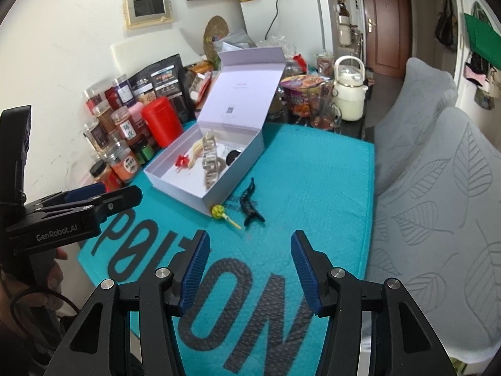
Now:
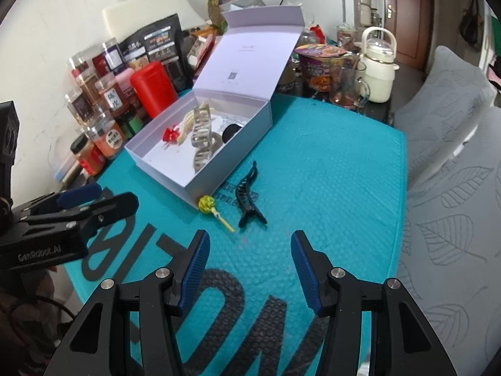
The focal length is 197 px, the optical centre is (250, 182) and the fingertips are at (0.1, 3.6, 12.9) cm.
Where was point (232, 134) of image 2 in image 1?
[233, 158]
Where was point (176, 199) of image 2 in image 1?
[191, 210]
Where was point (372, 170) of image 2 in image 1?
[345, 177]
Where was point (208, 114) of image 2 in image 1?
[214, 143]
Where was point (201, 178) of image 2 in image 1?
[212, 192]
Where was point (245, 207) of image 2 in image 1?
[248, 211]
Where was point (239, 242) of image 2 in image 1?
[245, 237]
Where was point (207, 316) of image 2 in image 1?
[223, 295]
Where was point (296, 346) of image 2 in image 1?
[296, 310]
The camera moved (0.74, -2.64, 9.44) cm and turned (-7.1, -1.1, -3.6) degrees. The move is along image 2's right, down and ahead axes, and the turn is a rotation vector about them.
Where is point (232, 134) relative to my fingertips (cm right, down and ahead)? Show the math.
Match in image 1: (233, 158)
Lens distortion: small
Corrected for the turn = (233, 158) rotated by (7.1, 1.1, 3.6) degrees = (239, 132)
Shift in x = 239 - 232 = 7 px, too small to triangulate
Depth ≈ 33.0 cm
Right of the camera ≈ -3.1 cm
Down from the camera ≈ -8.2 cm
From the fingertips = (right, down, depth) - fingertips = (-3.1, -8.2, 33.0) - (0.1, 3.6, 12.9) = (-3.2, -11.8, 20.1) cm
Is that point where the fingertips would close? no
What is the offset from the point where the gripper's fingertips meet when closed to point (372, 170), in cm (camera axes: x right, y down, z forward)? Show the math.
Match in image 1: (345, 177)
Lens distortion: too large to triangulate
Depth ≈ 27.3 cm
Right of the camera ≈ 19.7 cm
Down from the camera ≈ -1.8 cm
From the fingertips = (right, down, depth) - fingertips = (19.7, -1.8, 27.3) - (0.1, 3.6, 12.9) = (19.6, -5.4, 14.4) cm
Is that point where the fingertips would close? no
